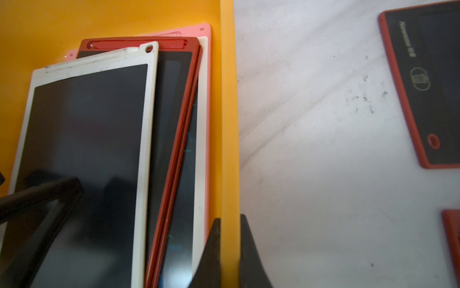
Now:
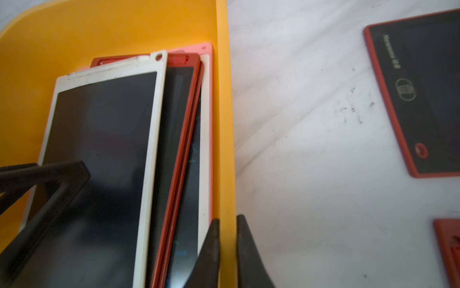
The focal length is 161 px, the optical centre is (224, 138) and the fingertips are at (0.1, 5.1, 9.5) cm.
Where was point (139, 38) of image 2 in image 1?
[132, 18]
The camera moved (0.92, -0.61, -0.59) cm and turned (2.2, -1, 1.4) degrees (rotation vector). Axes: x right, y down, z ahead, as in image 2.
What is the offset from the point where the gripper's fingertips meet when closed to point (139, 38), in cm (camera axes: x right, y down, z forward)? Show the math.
Match in image 1: (132, 18)
Lens distortion: small, but non-square pixels can throw off triangulation
Depth by eye ≈ 17.9 cm
Right of the camera ≈ -9.5 cm
Down from the camera ≈ -10.4 cm
Offset = (right, down, depth) - fingertips = (-9.5, -10.4, 17.9) - (0.1, 5.1, 9.5) = (-9.6, -15.5, 8.4) cm
If I closed now, would that point be between the fingertips? no
